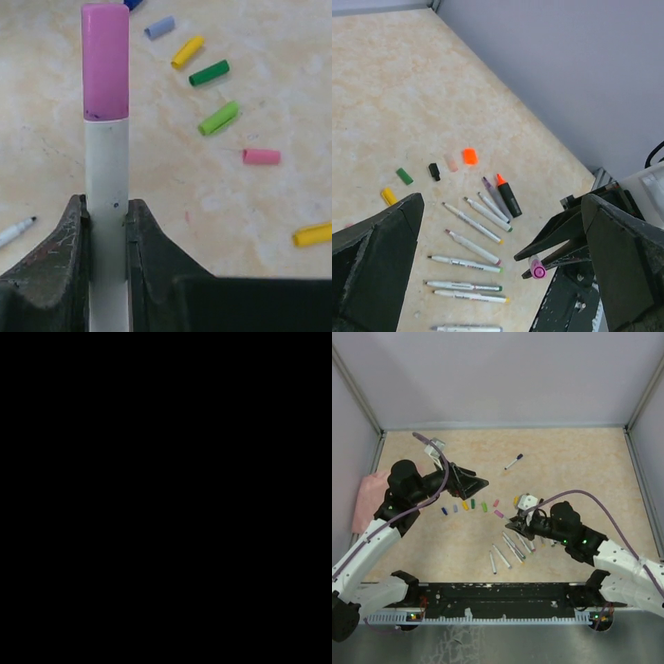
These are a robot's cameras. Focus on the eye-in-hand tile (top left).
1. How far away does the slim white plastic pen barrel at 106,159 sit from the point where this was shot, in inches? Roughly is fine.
Maybe 5 in.
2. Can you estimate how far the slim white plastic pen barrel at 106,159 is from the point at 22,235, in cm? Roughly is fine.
~22 cm
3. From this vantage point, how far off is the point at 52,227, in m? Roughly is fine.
Somewhere near 0.32 m.
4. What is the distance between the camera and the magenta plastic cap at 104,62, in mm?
About 107 mm from the camera.
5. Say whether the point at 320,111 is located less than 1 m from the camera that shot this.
Yes
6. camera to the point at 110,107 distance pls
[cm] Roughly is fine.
Estimated at 11 cm.
